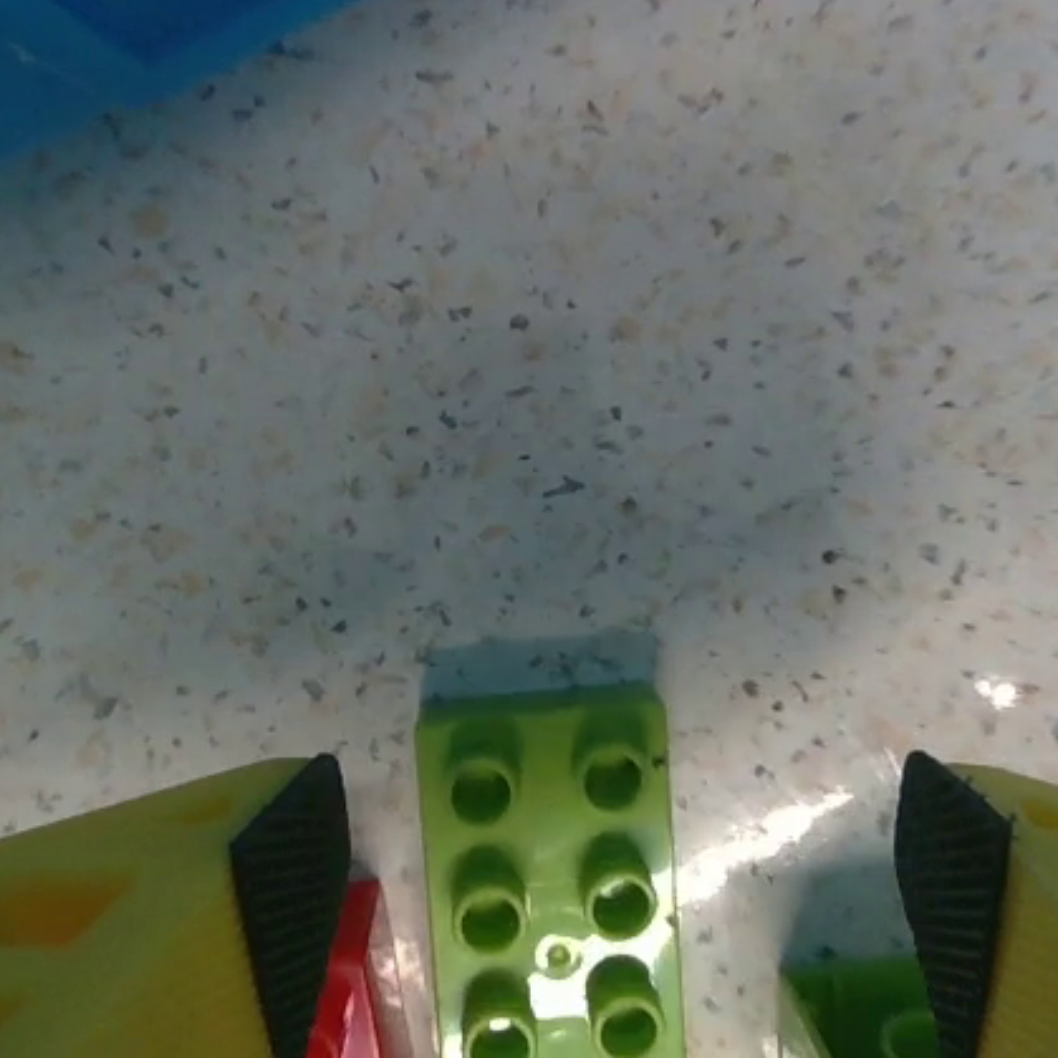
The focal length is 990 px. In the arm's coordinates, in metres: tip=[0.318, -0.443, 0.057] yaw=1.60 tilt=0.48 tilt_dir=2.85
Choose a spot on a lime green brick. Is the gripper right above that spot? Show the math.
Lime green brick: pixel (549, 857)
Going straight down, the gripper lands at: (587, 721)
Offset right in the picture ≈ -0.004 m
Offset up in the picture ≈ -0.017 m
Picture right, in the arm's axes = (cos(yaw), sin(yaw)) = (cos(1.60), sin(1.60)) = (-0.029, 1.000)
Picture up, in the arm's axes = (-sin(yaw), cos(yaw)) = (-1.000, -0.029)
Move = offset right * picture right + offset up * picture up = -0.004 * (-0.029, 1.000) + (-0.017) * (-1.000, -0.029) = (0.017, -0.004) m
New position = tip + move = (0.318, -0.443) + (0.017, -0.004) = (0.335, -0.447) m
Distance to move = sqrt(0.017^2 + (-0.004)^2) = 0.017 m
Lined up (within 0.02 m)? 0.017 < 0.02, so yes
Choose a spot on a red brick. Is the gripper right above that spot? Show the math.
Red brick: pixel (364, 983)
Going straight down, the gripper lands at: (587, 721)
Offset right in the picture ≈ -0.028 m
Offset up in the picture ≈ -0.030 m
Picture right, in the arm's axes = (cos(yaw), sin(yaw)) = (cos(1.60), sin(1.60)) = (-0.029, 1.000)
Picture up, in the arm's axes = (-sin(yaw), cos(yaw)) = (-1.000, -0.029)
Move = offset right * picture right + offset up * picture up = -0.028 * (-0.029, 1.000) + (-0.030) * (-1.000, -0.029) = (0.031, -0.027) m
New position = tip + move = (0.318, -0.443) + (0.031, -0.027) = (0.349, -0.470) m
Distance to move = sqrt(0.031^2 + (-0.027)^2) = 0.041 m
Lined up (within 0.02 m)? 0.041 >= 0.02, so no
